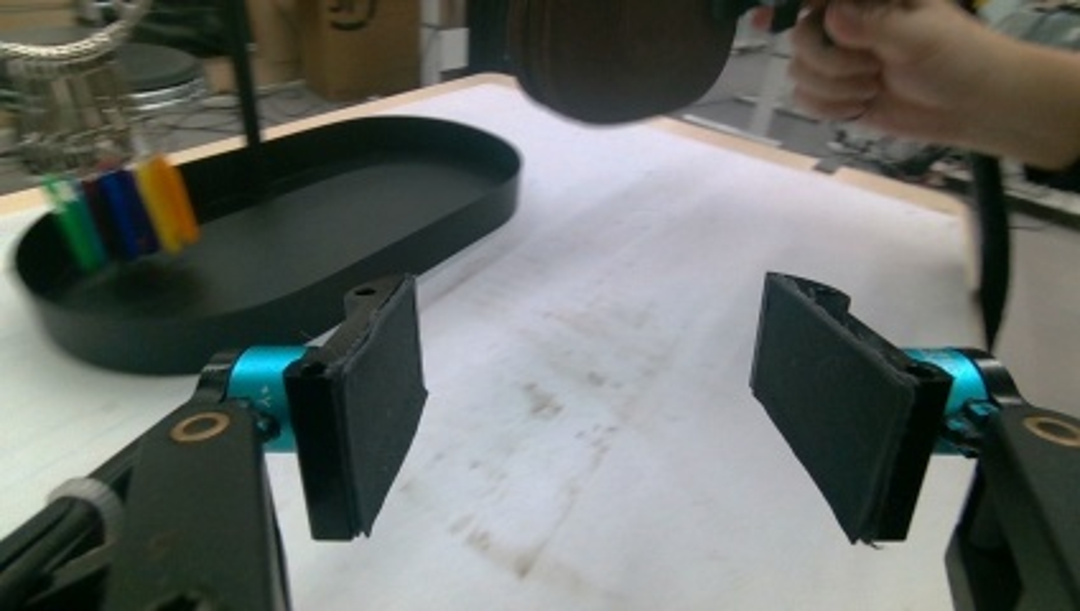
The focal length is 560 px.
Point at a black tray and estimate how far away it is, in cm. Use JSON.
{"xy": [388, 189], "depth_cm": 39.6}
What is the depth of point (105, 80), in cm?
23.6
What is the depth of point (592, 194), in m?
0.428
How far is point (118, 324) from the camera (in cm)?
21.4
